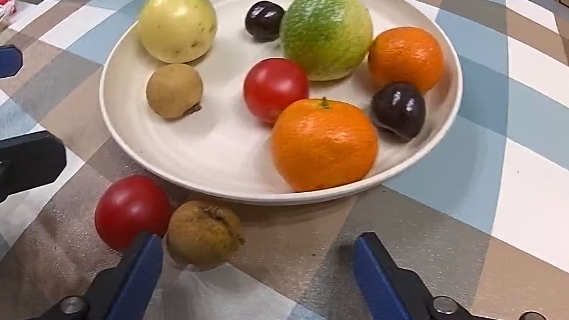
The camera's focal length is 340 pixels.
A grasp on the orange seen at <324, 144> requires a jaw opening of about 4.0 cm.
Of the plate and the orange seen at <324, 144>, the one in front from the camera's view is the orange.
